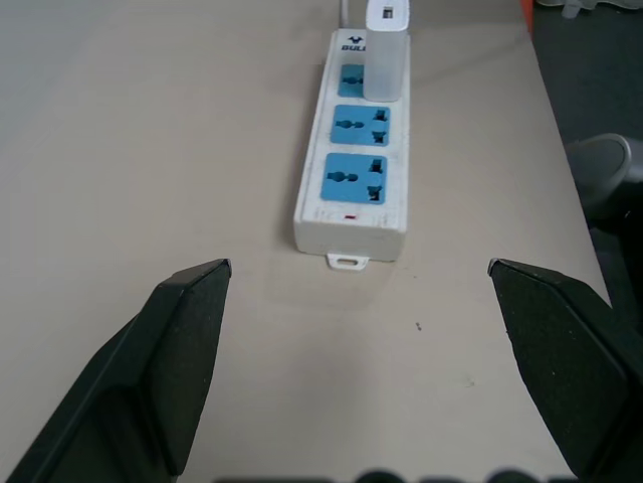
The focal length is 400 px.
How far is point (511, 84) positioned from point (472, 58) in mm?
38

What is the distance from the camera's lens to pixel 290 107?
283mm

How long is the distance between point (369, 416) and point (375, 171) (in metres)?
0.122

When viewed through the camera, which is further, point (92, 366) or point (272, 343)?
point (272, 343)

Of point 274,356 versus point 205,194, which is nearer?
point 274,356

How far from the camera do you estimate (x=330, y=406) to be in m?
0.179

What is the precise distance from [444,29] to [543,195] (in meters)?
0.176

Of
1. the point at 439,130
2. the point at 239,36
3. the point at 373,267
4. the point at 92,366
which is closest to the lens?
the point at 92,366

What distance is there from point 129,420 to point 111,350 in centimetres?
1.2

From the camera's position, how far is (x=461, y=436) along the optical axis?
168 millimetres

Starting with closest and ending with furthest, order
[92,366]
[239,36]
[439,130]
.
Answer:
1. [92,366]
2. [439,130]
3. [239,36]

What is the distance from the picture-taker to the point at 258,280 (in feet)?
0.703

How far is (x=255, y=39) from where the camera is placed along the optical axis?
32.6cm

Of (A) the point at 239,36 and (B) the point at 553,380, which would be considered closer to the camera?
(B) the point at 553,380

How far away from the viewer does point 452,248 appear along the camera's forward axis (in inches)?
8.61

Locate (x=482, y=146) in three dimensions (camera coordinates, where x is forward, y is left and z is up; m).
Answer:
(0.255, -0.106, 0.063)

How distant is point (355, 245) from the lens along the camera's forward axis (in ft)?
0.676

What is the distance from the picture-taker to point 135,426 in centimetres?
6.2

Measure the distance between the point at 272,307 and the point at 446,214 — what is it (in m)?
0.113

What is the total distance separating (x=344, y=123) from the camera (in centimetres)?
22.9

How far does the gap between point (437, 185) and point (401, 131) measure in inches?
1.70

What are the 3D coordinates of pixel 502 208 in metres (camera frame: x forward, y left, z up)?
(0.230, -0.107, 0.020)

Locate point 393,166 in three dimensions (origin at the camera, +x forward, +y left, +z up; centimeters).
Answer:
(20.8, -3.9, 4.0)
